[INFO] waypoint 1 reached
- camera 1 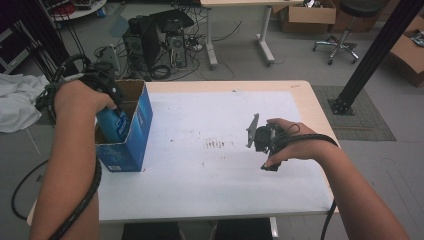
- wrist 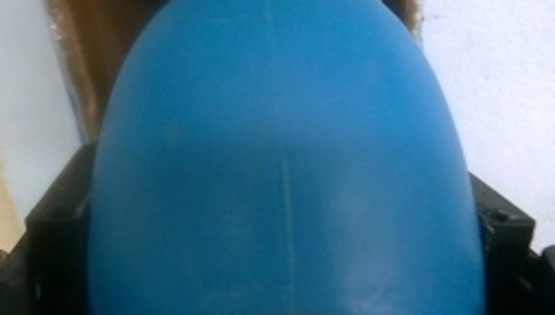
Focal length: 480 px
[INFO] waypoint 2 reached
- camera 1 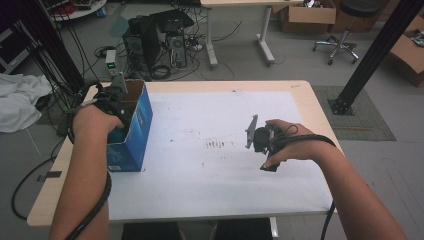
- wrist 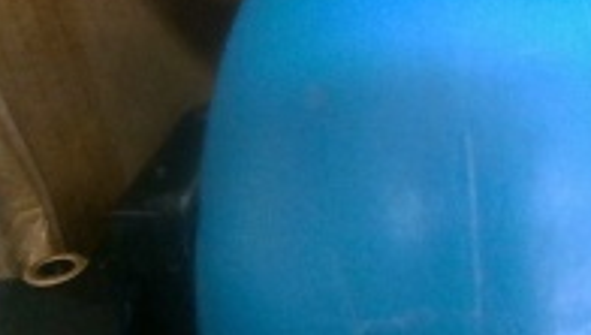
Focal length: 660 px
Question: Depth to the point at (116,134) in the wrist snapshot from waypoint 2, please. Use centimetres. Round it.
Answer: 8 cm

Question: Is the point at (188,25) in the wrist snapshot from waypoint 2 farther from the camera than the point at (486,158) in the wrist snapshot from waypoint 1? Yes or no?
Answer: no

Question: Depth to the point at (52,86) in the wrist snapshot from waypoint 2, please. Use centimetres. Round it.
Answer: 8 cm

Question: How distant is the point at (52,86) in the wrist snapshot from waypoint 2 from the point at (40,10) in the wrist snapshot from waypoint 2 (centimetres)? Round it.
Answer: 1 cm

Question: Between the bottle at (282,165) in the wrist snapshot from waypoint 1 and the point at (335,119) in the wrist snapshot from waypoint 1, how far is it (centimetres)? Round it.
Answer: 1 cm

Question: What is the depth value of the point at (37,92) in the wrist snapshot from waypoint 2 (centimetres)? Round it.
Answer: 8 cm

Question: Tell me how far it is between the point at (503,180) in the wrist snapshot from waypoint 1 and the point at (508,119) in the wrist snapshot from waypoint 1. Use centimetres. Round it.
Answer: 4 cm

